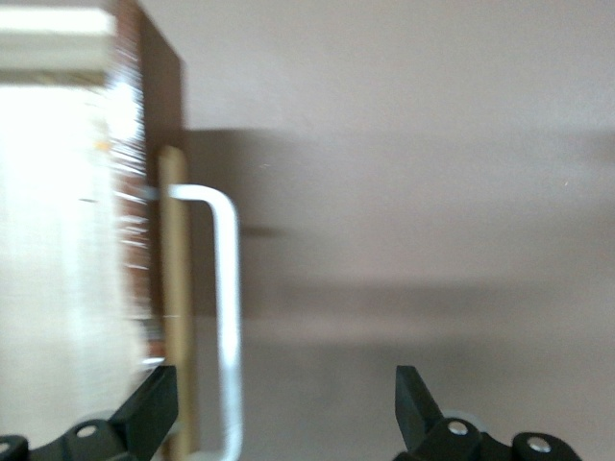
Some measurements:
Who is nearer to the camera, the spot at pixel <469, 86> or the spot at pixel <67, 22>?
spot at pixel <67, 22>
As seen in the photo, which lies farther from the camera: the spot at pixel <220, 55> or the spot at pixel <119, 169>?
spot at pixel <220, 55>
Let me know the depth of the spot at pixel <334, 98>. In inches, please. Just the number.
13.2
